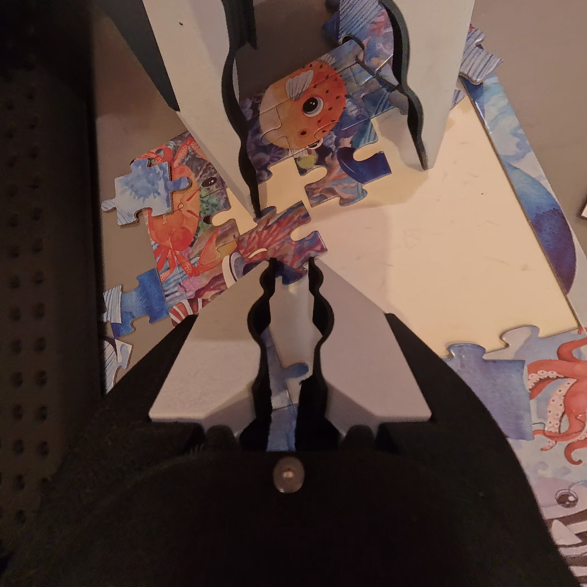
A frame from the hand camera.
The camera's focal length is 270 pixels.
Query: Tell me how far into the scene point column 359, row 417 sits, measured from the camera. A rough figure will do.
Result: Seen from the camera, point column 359, row 417 lies at a depth of 7 cm.
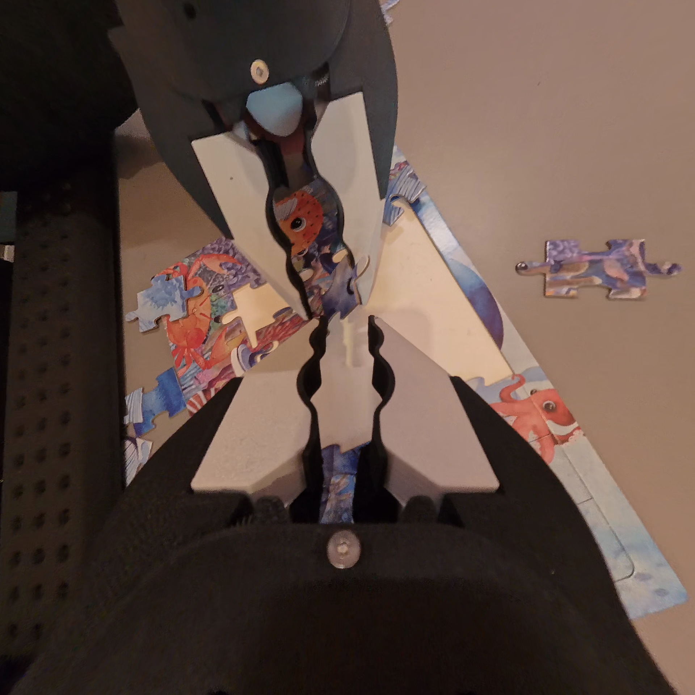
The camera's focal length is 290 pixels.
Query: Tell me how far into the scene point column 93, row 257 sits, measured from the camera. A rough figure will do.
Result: Seen from the camera, point column 93, row 257 lies at a depth of 24 cm.
